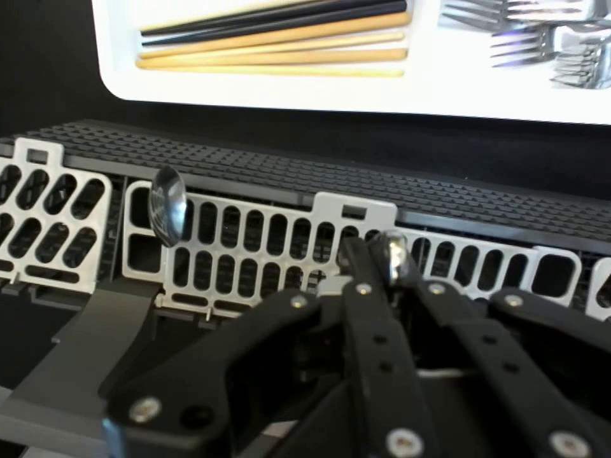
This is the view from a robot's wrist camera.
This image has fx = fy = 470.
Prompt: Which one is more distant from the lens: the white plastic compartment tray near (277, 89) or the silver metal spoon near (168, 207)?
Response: The white plastic compartment tray, it's more distant.

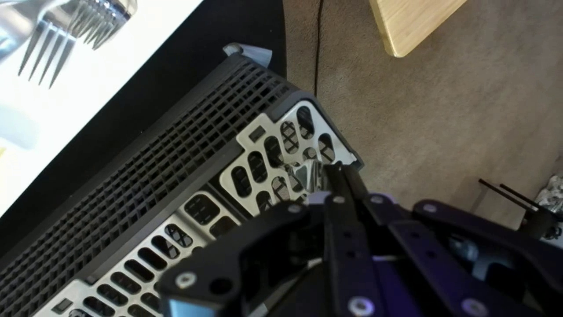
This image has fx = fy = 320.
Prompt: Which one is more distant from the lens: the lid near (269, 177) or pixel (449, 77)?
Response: Pixel (449, 77), it's more distant.

